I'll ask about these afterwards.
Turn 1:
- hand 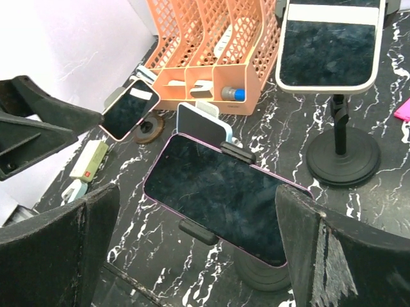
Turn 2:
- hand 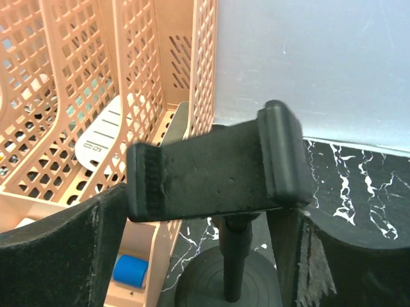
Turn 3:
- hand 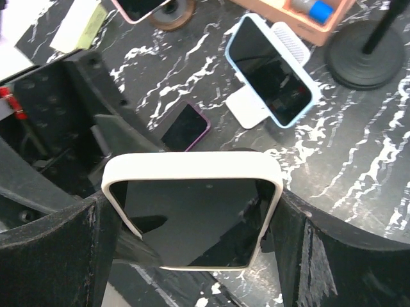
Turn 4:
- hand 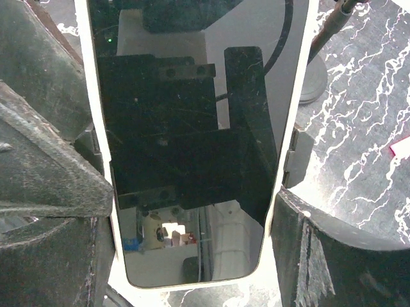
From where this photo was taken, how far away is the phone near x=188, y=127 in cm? 10.4 cm
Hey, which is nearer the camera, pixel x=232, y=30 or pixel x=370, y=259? pixel x=370, y=259
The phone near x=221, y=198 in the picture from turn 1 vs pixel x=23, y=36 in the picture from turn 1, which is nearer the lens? the phone near x=221, y=198 in the picture from turn 1
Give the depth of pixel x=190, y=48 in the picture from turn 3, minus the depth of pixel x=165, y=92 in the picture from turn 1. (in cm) -21.3 cm
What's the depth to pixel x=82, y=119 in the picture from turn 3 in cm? 19.2 cm
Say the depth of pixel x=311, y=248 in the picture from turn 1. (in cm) 9.6 cm
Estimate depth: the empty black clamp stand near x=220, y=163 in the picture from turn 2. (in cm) 11.4 cm
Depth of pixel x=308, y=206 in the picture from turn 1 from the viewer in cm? 10.5 cm
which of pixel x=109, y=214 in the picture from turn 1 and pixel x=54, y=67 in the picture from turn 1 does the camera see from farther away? pixel x=54, y=67 in the picture from turn 1
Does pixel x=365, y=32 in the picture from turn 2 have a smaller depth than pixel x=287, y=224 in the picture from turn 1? no
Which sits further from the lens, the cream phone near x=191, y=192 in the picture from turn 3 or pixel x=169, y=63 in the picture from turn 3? pixel x=169, y=63 in the picture from turn 3
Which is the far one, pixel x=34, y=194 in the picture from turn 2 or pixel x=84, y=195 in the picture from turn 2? pixel x=34, y=194 in the picture from turn 2
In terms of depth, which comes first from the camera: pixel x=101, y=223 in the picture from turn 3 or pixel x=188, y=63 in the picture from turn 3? pixel x=101, y=223 in the picture from turn 3
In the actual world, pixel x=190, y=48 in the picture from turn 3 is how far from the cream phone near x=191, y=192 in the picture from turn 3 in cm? 44.0 cm
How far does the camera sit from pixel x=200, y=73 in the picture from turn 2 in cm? 31.6 cm
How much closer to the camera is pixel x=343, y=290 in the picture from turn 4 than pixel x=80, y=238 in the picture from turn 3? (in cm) 3.0 cm
